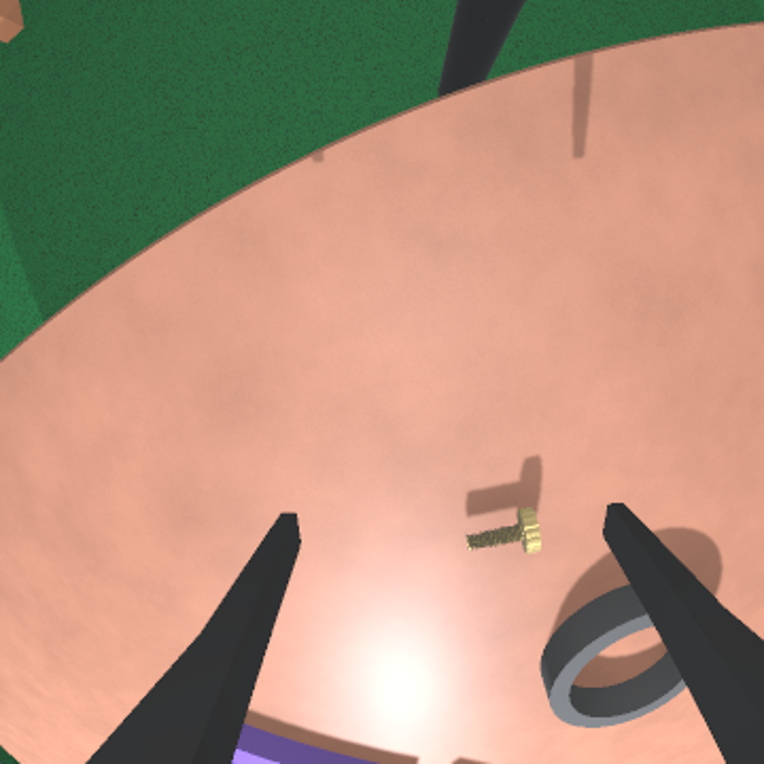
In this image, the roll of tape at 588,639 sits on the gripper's right.
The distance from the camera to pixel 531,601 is 0.209 m.
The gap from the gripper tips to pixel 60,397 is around 0.186 m.
